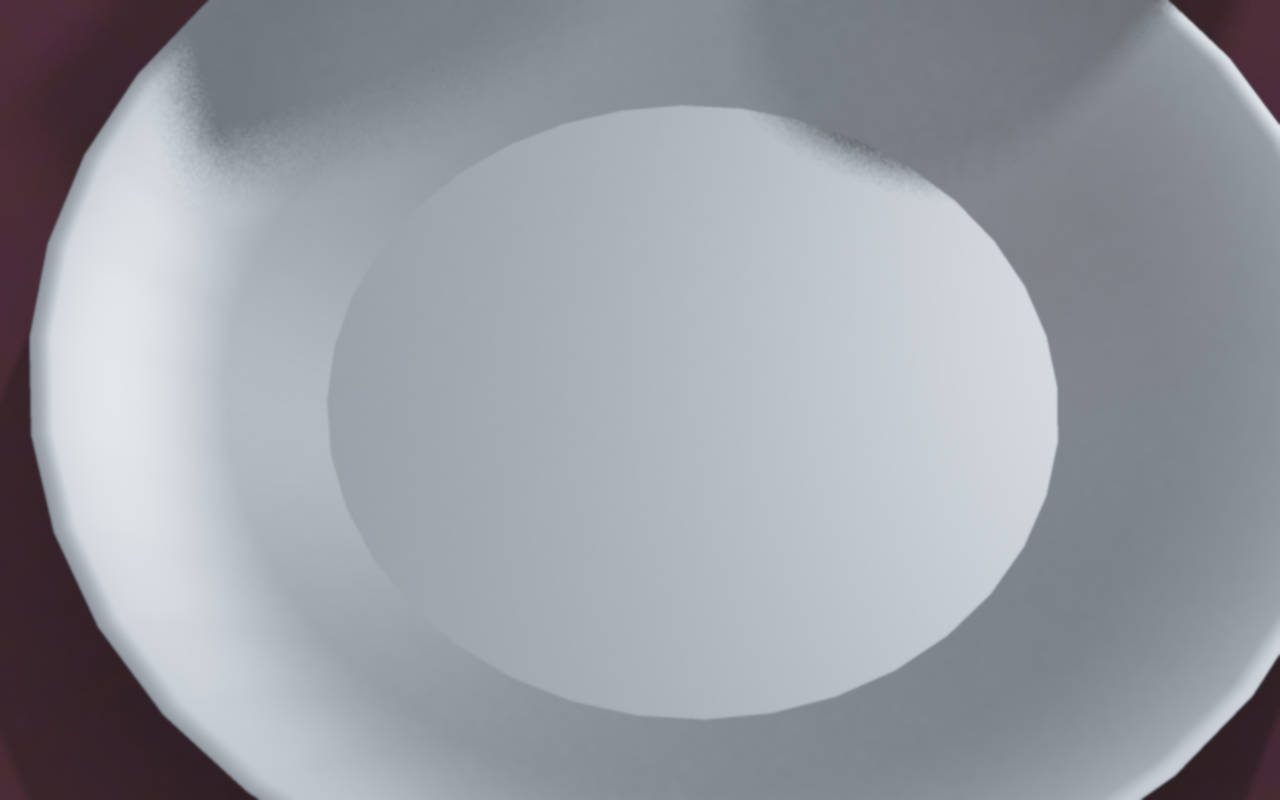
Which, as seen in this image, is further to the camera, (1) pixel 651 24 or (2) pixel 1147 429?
(1) pixel 651 24

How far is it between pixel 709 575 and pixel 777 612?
0.036 feet

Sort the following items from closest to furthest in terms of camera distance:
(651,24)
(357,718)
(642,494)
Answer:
(357,718), (642,494), (651,24)

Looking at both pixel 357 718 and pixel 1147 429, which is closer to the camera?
pixel 357 718

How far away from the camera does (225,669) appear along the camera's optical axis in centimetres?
45.4

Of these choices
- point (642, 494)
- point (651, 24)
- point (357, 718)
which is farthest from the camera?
point (651, 24)

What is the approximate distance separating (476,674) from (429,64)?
0.102 m

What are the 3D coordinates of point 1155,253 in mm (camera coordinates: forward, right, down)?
(499, 74, -21)

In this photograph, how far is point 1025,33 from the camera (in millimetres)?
517

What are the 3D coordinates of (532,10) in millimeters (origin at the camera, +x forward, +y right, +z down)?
(523, -16, -59)

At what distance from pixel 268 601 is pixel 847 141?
4.62 inches

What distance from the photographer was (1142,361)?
492 mm

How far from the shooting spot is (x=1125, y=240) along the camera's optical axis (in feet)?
1.646

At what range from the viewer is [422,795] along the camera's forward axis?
0.446 meters

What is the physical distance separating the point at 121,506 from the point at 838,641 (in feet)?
0.326

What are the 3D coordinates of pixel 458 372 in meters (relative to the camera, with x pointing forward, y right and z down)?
(0.496, -0.026, -0.004)

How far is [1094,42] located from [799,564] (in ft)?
0.311

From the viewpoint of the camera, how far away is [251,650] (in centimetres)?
45.9

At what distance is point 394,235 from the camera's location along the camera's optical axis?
20.05 inches

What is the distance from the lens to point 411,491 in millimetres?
485

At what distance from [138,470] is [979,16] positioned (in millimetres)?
145

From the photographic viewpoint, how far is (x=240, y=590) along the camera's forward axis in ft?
1.529
